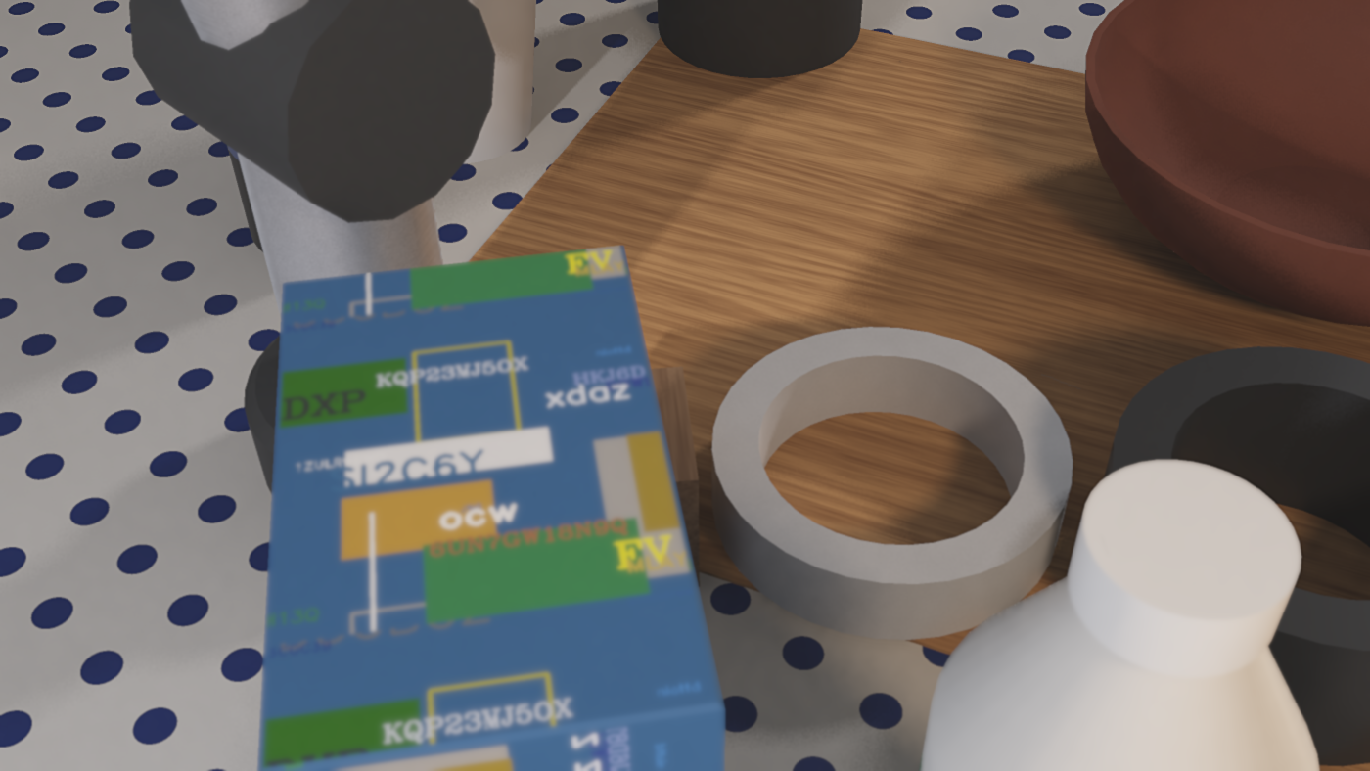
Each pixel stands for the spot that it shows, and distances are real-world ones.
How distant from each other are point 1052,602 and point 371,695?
0.348 feet

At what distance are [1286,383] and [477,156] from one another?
309 millimetres

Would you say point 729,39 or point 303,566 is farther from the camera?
point 729,39

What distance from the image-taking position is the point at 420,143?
360 millimetres

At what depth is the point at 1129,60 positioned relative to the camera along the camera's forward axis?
549 mm

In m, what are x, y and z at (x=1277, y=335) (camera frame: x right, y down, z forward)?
(0.198, -0.017, 0.496)

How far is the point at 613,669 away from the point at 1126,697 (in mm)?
77

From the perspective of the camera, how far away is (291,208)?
1.213 ft

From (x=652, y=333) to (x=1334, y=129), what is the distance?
0.914 ft

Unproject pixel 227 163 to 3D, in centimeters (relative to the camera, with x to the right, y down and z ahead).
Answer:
(-17.8, -8.6, 57.8)

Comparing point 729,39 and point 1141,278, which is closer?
point 1141,278

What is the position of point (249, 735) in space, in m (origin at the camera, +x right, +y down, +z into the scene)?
(-0.114, 0.091, 0.389)

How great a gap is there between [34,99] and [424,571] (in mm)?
487

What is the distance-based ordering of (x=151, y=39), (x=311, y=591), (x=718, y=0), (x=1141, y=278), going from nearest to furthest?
(x=311, y=591), (x=151, y=39), (x=1141, y=278), (x=718, y=0)

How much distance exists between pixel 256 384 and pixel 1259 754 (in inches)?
11.96

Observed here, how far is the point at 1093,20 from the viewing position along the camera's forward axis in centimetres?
65.0

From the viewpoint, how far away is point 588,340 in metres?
0.246

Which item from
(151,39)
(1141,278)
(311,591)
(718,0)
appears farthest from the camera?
(718,0)

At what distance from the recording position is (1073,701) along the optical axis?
222 mm

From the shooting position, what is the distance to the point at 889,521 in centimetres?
43.8

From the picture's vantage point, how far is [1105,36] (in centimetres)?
52.7

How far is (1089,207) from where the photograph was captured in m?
0.549
